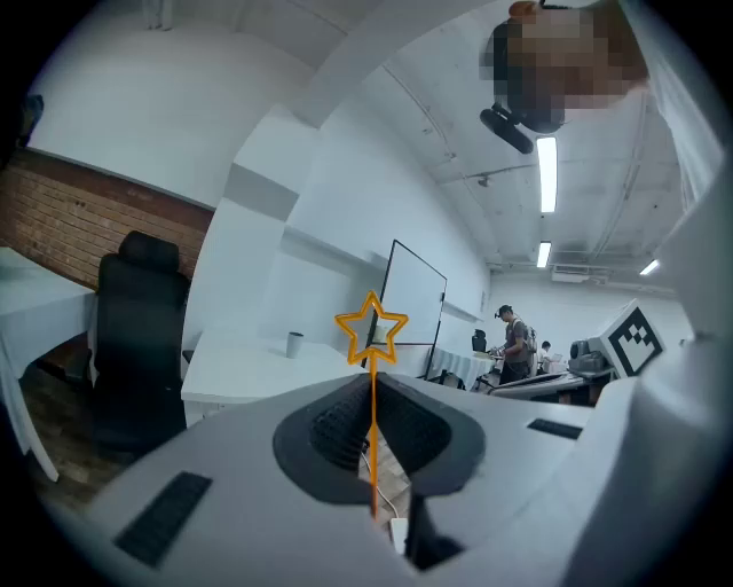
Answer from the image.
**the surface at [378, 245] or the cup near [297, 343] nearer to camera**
cup near [297, 343]

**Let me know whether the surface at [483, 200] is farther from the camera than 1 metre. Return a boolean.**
True

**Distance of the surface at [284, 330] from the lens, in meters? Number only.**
1.18

